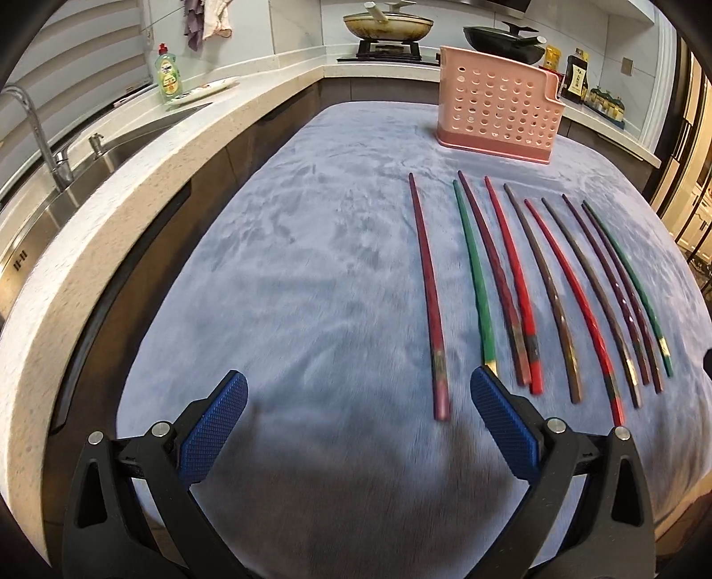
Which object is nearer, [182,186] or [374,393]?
[374,393]

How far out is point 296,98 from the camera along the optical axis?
0.487 m

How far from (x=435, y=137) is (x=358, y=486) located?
412mm

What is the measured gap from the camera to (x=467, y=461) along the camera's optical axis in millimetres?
113

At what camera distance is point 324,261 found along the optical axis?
200 millimetres

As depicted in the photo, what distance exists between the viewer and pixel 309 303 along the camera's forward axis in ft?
0.583

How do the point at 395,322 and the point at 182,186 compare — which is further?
the point at 182,186

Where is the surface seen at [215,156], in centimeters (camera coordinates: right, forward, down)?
(-18.9, 30.0, -17.7)

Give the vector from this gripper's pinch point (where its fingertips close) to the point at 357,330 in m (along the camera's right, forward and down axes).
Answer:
(0.000, 0.034, -0.010)

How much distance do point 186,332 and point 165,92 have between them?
88.0 centimetres

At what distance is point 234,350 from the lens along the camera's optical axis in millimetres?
158

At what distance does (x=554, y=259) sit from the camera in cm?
19.3

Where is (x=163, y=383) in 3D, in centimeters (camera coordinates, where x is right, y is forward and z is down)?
(-13.0, 14.3, 6.3)

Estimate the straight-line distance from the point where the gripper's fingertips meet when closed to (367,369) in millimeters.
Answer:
22

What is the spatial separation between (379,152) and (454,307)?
230mm

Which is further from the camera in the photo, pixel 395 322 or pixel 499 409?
pixel 395 322

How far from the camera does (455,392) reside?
138mm

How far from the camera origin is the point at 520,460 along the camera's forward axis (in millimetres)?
61

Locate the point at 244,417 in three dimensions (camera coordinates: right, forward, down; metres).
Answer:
(-0.063, 0.133, 0.072)

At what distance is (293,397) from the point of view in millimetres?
140

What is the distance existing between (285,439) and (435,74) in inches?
32.88

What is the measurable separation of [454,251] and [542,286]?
78 mm

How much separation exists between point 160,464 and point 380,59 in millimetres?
971

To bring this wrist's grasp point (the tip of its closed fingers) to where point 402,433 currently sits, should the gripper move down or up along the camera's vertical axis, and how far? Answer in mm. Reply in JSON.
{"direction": "down", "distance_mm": 40}

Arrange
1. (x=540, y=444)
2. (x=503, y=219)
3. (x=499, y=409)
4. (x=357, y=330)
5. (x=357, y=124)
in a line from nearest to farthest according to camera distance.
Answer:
(x=540, y=444) → (x=499, y=409) → (x=357, y=330) → (x=503, y=219) → (x=357, y=124)

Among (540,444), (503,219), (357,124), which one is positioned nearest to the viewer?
(540,444)

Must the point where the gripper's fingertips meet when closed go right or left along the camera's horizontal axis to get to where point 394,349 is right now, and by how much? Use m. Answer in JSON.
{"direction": "right", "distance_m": 0.022}
